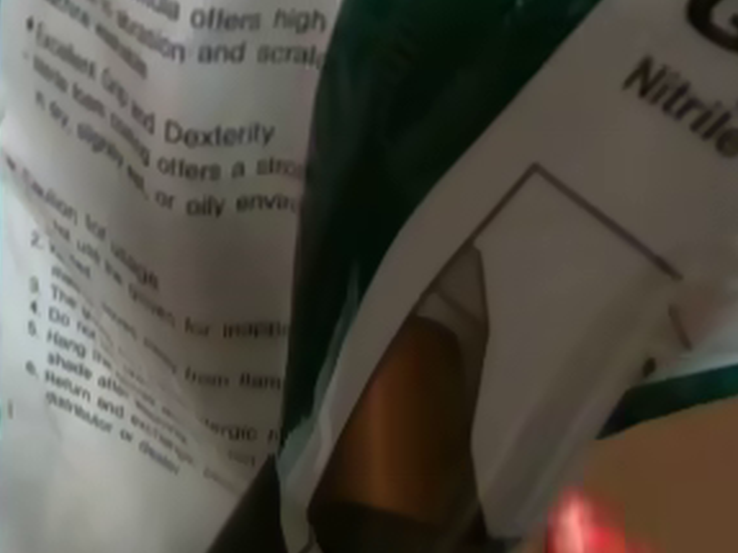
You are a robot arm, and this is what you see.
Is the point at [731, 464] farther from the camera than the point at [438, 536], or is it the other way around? point at [731, 464]
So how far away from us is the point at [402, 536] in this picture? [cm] 7.4
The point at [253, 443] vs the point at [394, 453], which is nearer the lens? point at [394, 453]
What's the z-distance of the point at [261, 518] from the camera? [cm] 7.7
